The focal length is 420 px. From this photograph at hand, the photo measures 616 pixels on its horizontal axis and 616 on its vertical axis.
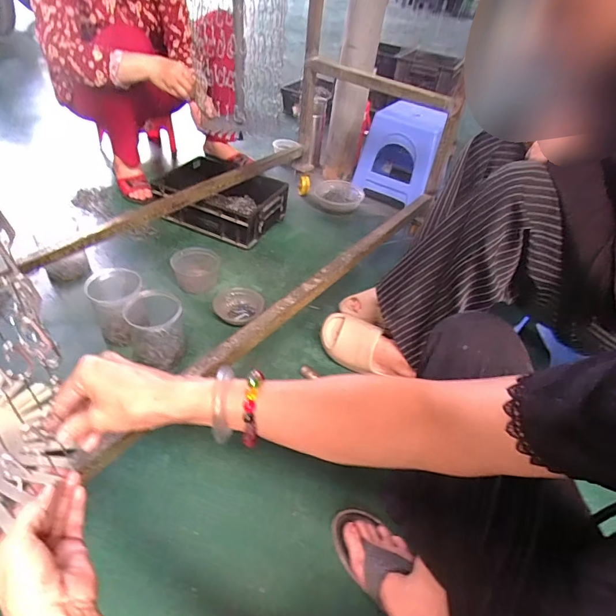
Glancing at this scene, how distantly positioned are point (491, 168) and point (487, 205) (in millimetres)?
161

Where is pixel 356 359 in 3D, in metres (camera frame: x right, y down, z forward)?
(0.102, 0.108, 0.873)

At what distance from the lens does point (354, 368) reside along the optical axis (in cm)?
87.7

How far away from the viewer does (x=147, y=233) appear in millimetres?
1199

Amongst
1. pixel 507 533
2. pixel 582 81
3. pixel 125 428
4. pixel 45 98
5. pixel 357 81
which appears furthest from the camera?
pixel 45 98

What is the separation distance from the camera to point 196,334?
971 mm

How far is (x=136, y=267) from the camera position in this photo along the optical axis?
107.8 cm

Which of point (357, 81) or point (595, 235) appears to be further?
point (357, 81)

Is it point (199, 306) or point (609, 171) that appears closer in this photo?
point (609, 171)

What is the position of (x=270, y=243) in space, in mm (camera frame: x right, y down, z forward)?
(-112, -193, 1244)

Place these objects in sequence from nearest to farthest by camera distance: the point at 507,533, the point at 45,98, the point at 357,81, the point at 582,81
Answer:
the point at 507,533 → the point at 582,81 → the point at 357,81 → the point at 45,98

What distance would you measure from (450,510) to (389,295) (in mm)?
431

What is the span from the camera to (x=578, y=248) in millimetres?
622

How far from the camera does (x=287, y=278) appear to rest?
3.754 feet

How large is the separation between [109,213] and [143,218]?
1.191ft

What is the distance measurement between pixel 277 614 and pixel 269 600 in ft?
0.065

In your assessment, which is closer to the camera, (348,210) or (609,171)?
(609,171)

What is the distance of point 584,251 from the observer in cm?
62.3

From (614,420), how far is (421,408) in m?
0.130

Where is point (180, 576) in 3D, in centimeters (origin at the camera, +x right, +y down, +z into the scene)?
(-18.0, 37.8, 59.0)

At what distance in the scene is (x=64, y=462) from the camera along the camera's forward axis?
0.402 m

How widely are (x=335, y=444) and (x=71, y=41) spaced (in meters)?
1.152

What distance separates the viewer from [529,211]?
2.007 ft
